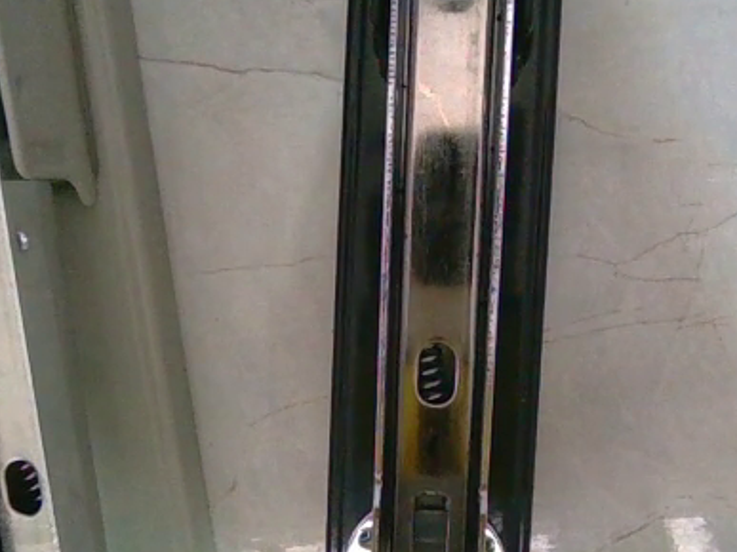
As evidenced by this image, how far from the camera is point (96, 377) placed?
13.5 cm

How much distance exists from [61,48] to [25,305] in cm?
4.0

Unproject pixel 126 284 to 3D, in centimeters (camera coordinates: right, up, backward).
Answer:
(-4.3, -0.2, -13.5)

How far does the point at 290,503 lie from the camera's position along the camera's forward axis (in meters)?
0.139

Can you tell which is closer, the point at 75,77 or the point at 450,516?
the point at 450,516

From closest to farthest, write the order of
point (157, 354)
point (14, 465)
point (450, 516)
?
point (450, 516)
point (14, 465)
point (157, 354)

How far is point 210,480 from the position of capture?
5.53 inches

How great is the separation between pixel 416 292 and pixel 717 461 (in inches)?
2.81

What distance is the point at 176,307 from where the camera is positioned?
13.7 centimetres

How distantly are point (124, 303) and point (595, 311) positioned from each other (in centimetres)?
8.3

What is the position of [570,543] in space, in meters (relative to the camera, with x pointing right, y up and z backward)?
(0.037, -0.049, -0.132)

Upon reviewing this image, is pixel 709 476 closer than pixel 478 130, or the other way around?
pixel 478 130

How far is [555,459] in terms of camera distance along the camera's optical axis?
0.429ft

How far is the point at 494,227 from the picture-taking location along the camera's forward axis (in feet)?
0.307

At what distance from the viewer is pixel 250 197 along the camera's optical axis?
133mm

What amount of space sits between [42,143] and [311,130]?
0.042m

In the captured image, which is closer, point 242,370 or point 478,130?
point 478,130

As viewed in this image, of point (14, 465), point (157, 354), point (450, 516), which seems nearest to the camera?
point (450, 516)

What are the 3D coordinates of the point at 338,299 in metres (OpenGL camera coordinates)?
(-0.005, -0.004, -0.126)

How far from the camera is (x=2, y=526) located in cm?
11.4

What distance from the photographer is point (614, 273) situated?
4.94 inches

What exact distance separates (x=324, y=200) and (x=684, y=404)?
72 mm

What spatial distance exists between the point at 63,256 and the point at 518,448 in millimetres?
79
